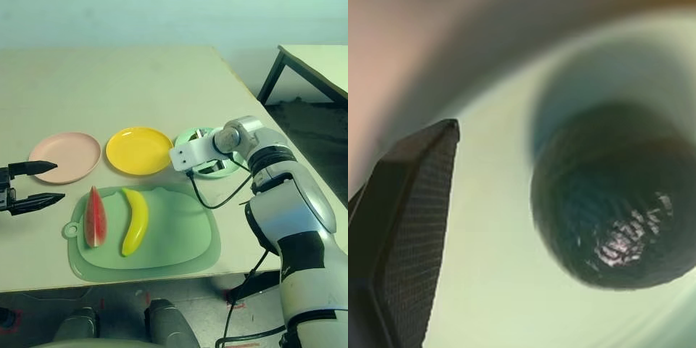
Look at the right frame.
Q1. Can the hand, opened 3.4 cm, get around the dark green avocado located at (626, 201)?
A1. Nope

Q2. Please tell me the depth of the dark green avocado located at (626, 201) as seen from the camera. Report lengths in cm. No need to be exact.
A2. 17

